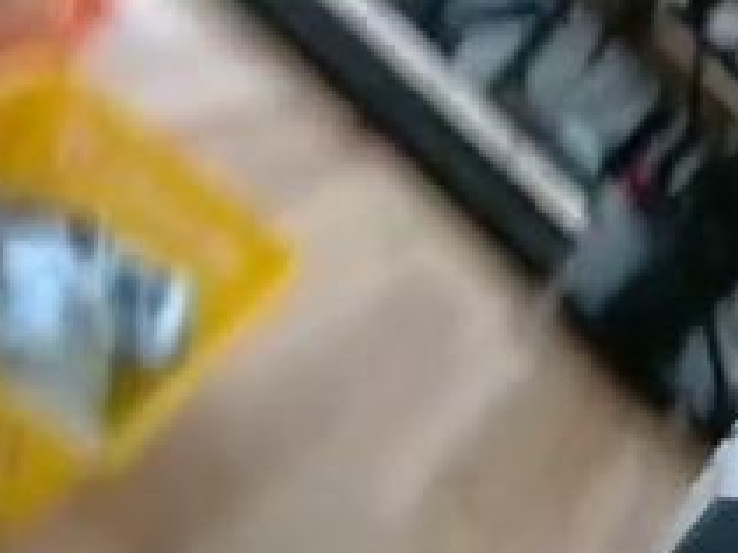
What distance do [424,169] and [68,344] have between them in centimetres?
36.6

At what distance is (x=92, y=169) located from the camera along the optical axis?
44.3cm

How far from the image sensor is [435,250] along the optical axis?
2.135 feet

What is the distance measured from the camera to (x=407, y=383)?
53.2 cm

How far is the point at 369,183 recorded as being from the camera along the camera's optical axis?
657 millimetres

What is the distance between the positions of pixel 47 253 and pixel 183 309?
0.147 ft

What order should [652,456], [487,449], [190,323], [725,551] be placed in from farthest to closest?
1. [652,456]
2. [487,449]
3. [190,323]
4. [725,551]

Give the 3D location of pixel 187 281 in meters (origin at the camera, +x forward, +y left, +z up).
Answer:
(0.425, 0.060, -0.003)

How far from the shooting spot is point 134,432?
1.063 ft

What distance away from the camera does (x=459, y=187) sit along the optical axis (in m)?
0.70

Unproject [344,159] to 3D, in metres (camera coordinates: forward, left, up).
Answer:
(0.661, 0.010, 0.064)

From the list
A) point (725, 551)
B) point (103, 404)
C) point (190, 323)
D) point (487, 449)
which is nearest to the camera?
point (725, 551)

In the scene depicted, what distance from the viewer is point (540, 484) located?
1.752 feet

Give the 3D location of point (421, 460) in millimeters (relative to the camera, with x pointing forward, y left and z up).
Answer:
(492, -23, -79)

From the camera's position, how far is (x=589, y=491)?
0.56 m

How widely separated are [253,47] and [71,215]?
0.28 meters

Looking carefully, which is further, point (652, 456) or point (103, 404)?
point (652, 456)

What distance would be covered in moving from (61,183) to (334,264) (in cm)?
15.7

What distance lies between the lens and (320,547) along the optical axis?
0.42 metres

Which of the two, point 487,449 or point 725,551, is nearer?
point 725,551

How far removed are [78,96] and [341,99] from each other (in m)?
0.29

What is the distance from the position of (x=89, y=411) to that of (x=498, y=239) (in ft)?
1.22
